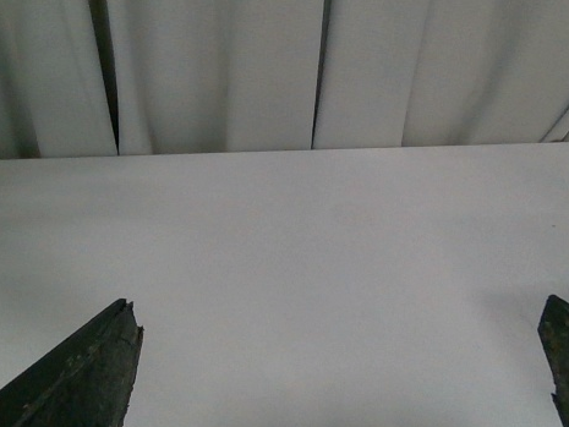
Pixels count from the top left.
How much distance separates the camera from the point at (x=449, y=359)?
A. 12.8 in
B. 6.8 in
A
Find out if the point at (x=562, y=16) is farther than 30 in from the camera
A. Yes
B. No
B
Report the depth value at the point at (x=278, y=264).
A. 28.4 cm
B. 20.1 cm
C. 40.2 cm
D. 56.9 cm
C
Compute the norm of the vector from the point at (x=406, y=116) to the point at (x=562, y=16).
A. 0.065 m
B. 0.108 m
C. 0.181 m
C
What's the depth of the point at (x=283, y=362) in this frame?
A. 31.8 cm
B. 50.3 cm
A
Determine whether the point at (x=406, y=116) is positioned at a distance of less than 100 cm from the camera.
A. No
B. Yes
B
